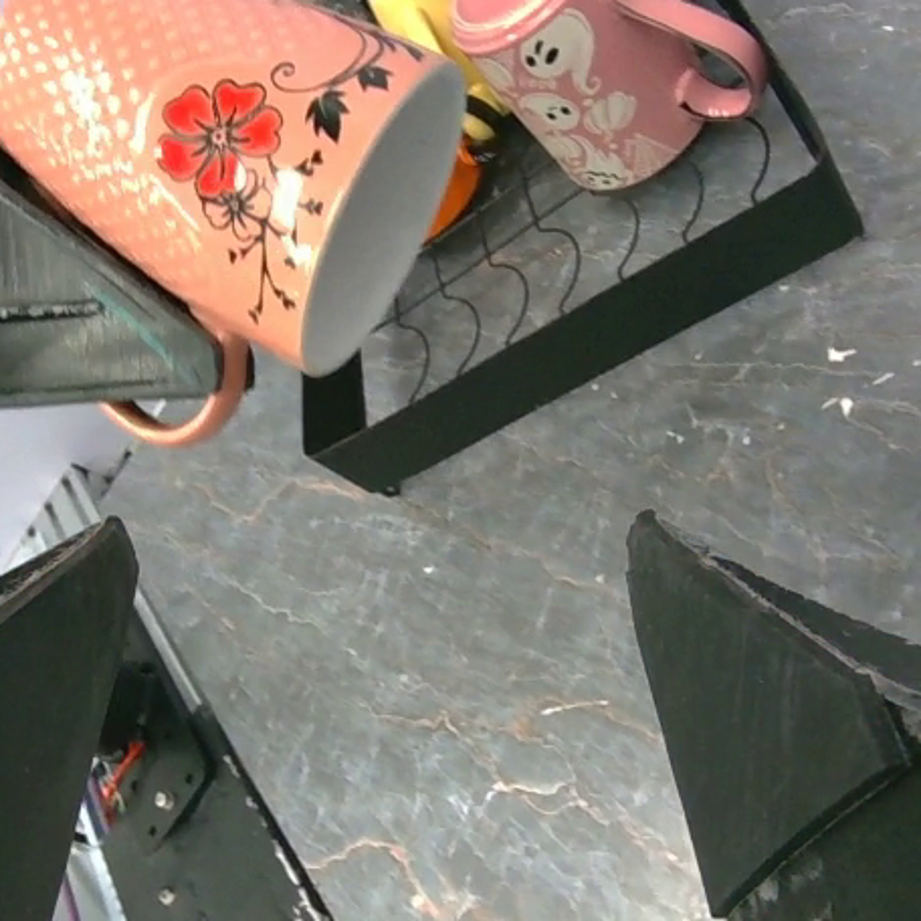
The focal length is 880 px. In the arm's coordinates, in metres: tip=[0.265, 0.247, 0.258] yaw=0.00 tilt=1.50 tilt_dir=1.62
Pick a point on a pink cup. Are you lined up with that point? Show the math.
Pink cup: pixel (578, 41)
Spot straight below the gripper: (835, 788)
Error right in the image: about 0.011 m, after correcting for the viewing angle (in raw pixels, the point is left of the landing spot)
Error up in the image: about 0.294 m
Image right, in the arm's axes = (cos(yaw), sin(yaw)) = (cos(0.00), sin(0.00)) = (1.000, 0.000)
Image up, in the arm's axes = (-sin(yaw), cos(yaw)) = (0.000, 1.000)
Move = error right * image right + error up * image up = 0.011 * (1.000, 0.000) + 0.294 * (0.000, 1.000) = (0.011, 0.294) m
Goal = tip + move = (0.265, 0.247) + (0.011, 0.294) = (0.276, 0.541) m
Length of the move = sqrt(0.011^2 + 0.294^2) = 0.294 m
Lined up (within 0.02 m)? 0.294 >= 0.02, so no
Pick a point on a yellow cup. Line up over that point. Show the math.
Yellow cup: pixel (413, 7)
Spot straight below the gripper: (835, 788)
Error right in the image: about -0.077 m
Error up in the image: about 0.416 m
Image right, in the arm's axes = (cos(yaw), sin(yaw)) = (cos(0.00), sin(0.00)) = (1.000, 0.000)
Image up, in the arm's axes = (-sin(yaw), cos(yaw)) = (0.000, 1.000)
Move = error right * image right + error up * image up = -0.077 * (1.000, 0.000) + 0.416 * (0.000, 1.000) = (-0.077, 0.416) m
Goal = tip + move = (0.265, 0.247) + (-0.077, 0.416) = (0.188, 0.663) m
Length of the move = sqrt((-0.077)^2 + 0.416^2) = 0.423 m
Lined up already (within 0.02 m)? 0.423 >= 0.02, so no
